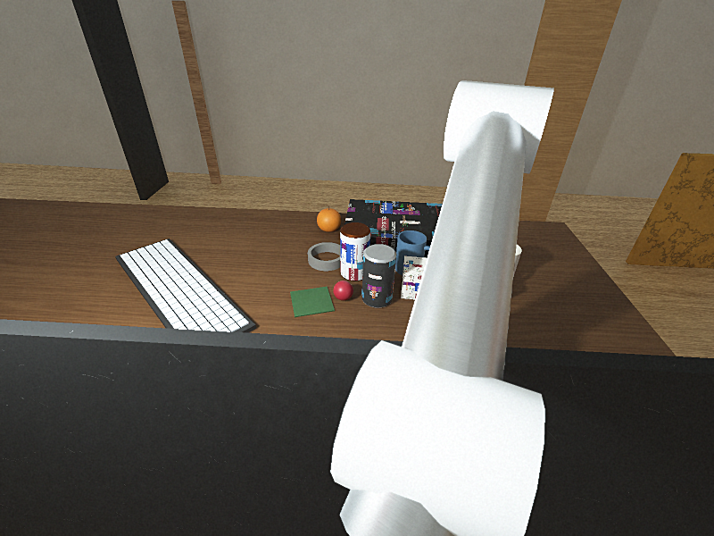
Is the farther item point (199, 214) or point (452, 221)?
point (199, 214)

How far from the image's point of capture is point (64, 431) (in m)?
0.469

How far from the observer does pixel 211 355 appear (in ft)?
1.219

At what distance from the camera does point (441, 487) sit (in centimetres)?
20.5

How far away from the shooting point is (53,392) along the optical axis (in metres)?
0.423

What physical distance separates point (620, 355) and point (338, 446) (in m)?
0.302

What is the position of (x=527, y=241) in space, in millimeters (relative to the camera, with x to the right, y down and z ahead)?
(469, -72, 1024)

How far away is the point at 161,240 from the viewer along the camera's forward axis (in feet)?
3.256

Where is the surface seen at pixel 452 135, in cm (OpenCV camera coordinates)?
(11.8, -16.5, 46.4)

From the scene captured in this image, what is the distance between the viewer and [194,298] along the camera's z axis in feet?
2.541

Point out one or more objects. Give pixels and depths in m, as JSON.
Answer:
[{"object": "ball", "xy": [343, 290], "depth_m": 0.777}, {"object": "can", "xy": [378, 275], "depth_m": 0.733}, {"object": "tile", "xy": [311, 301], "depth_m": 0.796}]

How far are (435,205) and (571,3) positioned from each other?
146.4 cm

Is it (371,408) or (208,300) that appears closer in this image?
(371,408)

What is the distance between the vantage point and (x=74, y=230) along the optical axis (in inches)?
40.40

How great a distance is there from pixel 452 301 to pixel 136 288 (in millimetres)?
778

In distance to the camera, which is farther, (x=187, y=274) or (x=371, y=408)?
(x=187, y=274)

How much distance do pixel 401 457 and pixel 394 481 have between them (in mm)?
15

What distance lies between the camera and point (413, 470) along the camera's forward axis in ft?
0.689
